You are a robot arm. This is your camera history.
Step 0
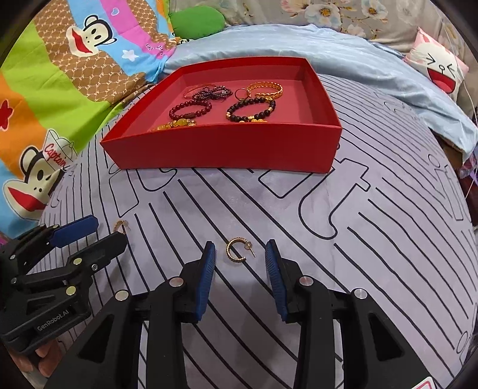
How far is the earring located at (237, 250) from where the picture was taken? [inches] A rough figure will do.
Roughly 5 inches
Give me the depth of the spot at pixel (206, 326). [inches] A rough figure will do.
Roughly 4 inches
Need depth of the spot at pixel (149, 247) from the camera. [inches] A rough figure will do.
Roughly 6 inches
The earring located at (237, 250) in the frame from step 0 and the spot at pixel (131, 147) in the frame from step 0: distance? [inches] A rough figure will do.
Roughly 6 inches
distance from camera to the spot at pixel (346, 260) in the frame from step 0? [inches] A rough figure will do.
Roughly 4 inches
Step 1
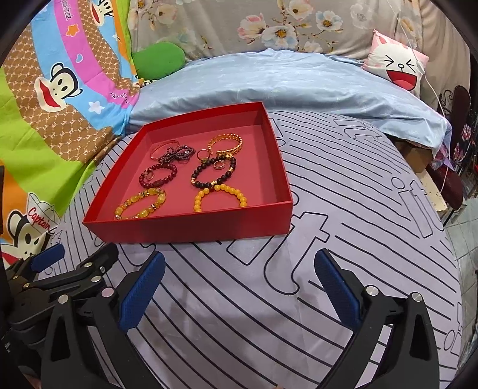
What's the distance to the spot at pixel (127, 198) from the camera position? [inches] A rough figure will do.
Roughly 10 inches
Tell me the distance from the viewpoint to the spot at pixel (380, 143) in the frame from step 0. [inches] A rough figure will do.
Roughly 7 inches
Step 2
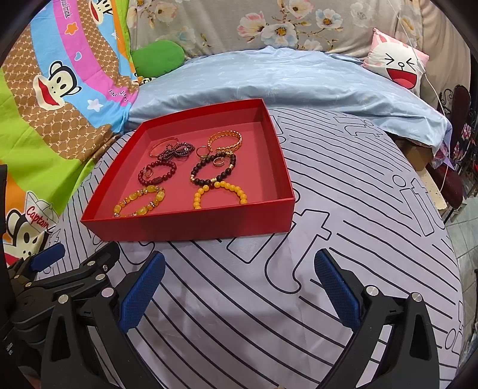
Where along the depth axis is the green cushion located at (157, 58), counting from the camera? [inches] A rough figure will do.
Roughly 30 inches
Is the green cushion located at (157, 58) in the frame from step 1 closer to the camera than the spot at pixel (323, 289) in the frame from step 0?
No
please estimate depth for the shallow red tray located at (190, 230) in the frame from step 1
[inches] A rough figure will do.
Roughly 7 inches
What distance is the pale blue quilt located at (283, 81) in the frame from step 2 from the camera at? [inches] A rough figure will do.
Roughly 16 inches
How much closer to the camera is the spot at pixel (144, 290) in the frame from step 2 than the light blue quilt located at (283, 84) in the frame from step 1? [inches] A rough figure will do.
14 inches
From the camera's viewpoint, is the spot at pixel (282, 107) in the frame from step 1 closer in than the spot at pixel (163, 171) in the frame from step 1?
No
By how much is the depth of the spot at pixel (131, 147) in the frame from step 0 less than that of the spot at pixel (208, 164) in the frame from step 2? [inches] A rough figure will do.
4 inches
